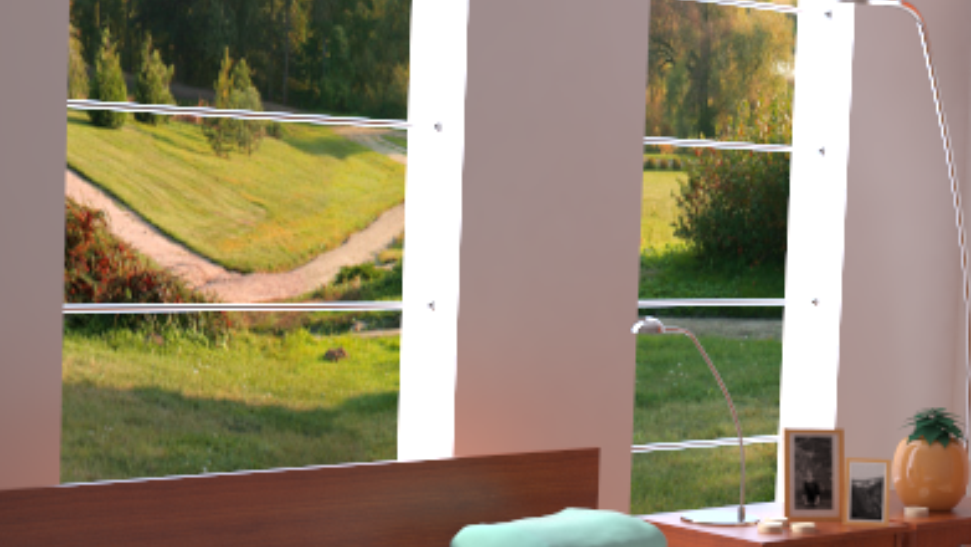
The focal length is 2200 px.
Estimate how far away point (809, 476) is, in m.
4.57
